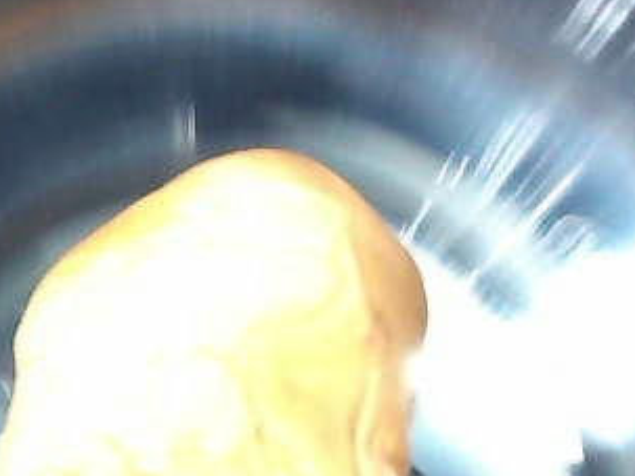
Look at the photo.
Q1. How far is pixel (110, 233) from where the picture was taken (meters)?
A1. 0.109

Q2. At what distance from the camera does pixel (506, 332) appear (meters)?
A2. 0.170

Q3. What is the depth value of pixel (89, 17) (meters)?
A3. 0.161

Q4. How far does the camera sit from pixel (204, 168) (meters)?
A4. 0.115

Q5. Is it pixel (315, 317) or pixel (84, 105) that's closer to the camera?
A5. pixel (315, 317)

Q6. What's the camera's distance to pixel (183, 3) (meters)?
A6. 0.161

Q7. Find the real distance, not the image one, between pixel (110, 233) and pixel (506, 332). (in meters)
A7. 0.085

